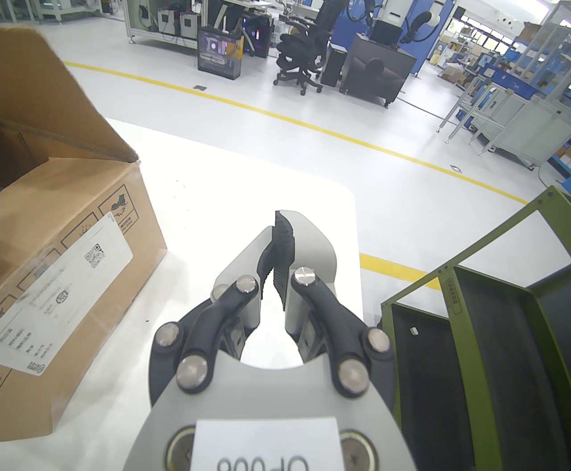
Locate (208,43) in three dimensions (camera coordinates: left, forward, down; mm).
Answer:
(742, 2292, -2085)

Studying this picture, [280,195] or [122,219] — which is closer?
[122,219]

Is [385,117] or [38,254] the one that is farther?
[385,117]

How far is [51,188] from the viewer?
6.92 inches

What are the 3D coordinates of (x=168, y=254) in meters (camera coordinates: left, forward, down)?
(0.162, 0.326, 0.038)

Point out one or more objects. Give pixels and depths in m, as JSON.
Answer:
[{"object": "white label", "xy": [57, 294], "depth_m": 0.161}, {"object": "olive-green bin", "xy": [468, 277], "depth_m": 0.626}]

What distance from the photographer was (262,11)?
2.79 meters

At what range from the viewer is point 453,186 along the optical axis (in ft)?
6.26

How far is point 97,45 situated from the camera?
245.6 cm

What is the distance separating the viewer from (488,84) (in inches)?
83.75

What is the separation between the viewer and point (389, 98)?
8.886 ft

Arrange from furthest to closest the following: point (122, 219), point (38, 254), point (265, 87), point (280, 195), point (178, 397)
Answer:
point (265, 87) > point (280, 195) > point (122, 219) > point (38, 254) > point (178, 397)

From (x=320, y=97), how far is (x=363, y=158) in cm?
126.0

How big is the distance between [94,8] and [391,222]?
5.71 meters

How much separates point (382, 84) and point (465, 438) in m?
3.33

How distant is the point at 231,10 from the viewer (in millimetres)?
2307

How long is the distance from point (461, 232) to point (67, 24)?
5.84 meters

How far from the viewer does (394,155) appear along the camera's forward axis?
2.03 meters
